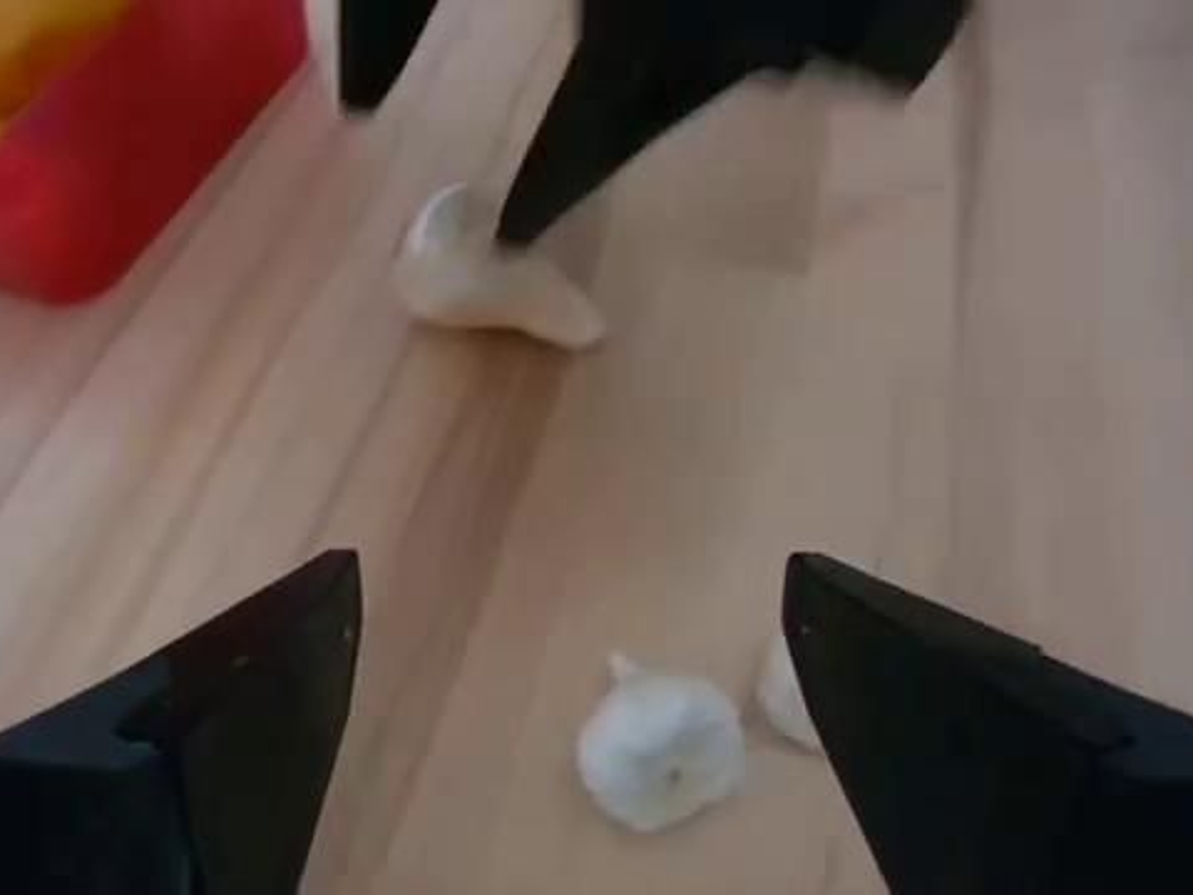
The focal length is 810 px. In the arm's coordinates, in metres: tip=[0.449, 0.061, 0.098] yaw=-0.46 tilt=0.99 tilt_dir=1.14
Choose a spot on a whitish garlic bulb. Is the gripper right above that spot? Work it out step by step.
Whitish garlic bulb: pixel (664, 734)
Going straight down, the gripper lands at: (577, 753)
Error right in the image ≈ 0.017 m
Error up in the image ≈ 0.003 m
Image right, in the arm's axes = (cos(yaw), sin(yaw)) = (cos(-0.46), sin(-0.46)) = (0.896, -0.444)
Image up, in the arm's axes = (-sin(yaw), cos(yaw)) = (0.444, 0.896)
Move = error right · image right + error up · image up = 0.017 · (0.896, -0.444) + 0.003 · (0.444, 0.896) = (0.017, -0.005) m
Goal = tip + move = (0.449, 0.061) + (0.017, -0.005) = (0.466, 0.056) m
Length of the move = √(0.017² + (-0.005)²) = 0.018 m
Lined up (within 0.02 m)? 0.018 < 0.02, so yes
